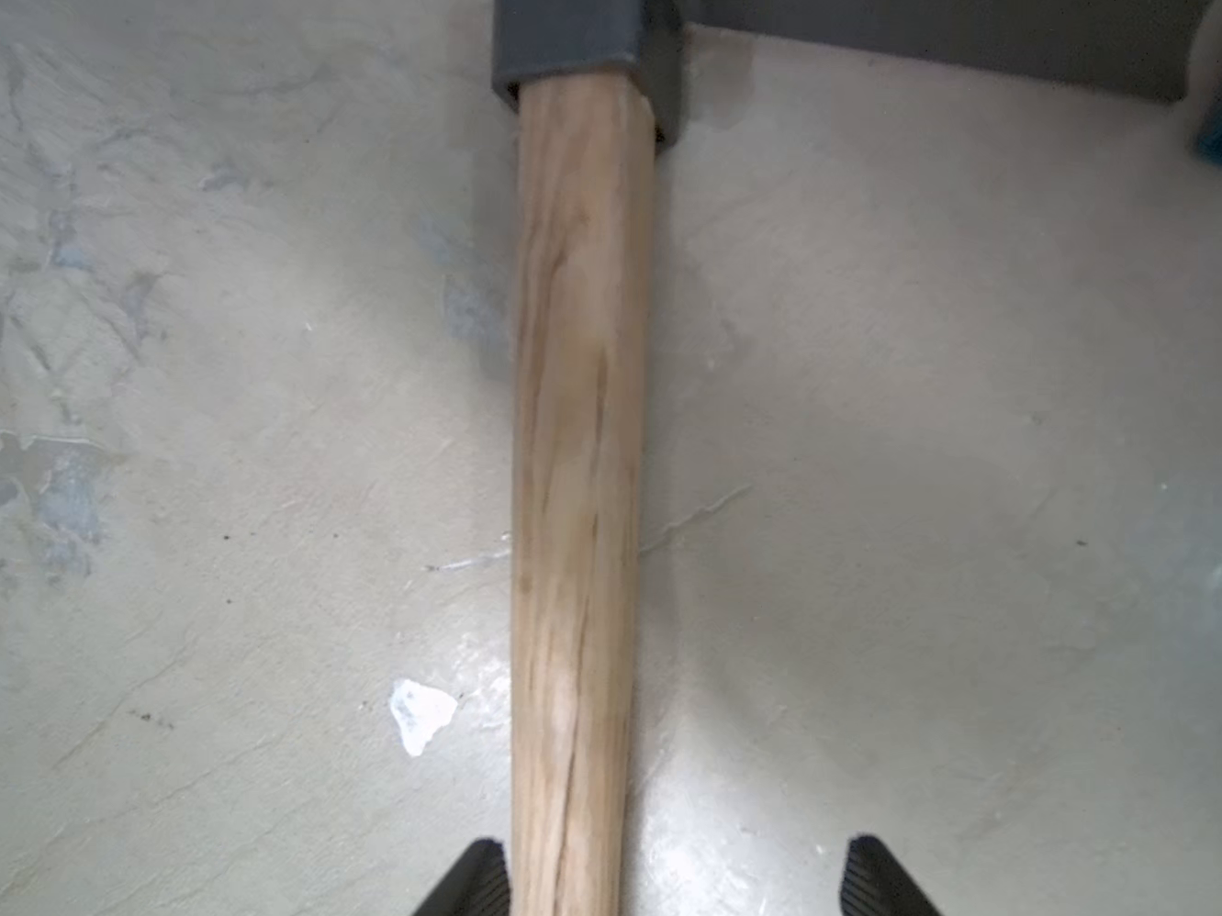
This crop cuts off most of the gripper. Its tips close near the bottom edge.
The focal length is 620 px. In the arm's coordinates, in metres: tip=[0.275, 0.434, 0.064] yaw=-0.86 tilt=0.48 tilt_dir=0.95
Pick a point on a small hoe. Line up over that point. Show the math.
Small hoe: pixel (574, 462)
Where the gripper would land: (703, 757)
Offset right in the picture ≈ -0.025 m
Offset up in the picture ≈ 0.063 m
Picture right, in the arm's axes = (cos(yaw), sin(yaw)) = (cos(-0.86), sin(-0.86)) = (0.652, -0.758)
Picture up, in the arm's axes = (-sin(yaw), cos(yaw)) = (0.758, 0.652)
Move = offset right × picture right + offset up × picture up = -0.025 × (0.652, -0.758) + 0.063 × (0.758, 0.652) = (0.031, 0.060) m
Goal = tip + move = (0.275, 0.434) + (0.031, 0.060) = (0.306, 0.494) m
Distance to move = √(0.031² + 0.060²) = 0.068 m
Lined up already (within 0.02 m)? 0.068 ≥ 0.02, so no
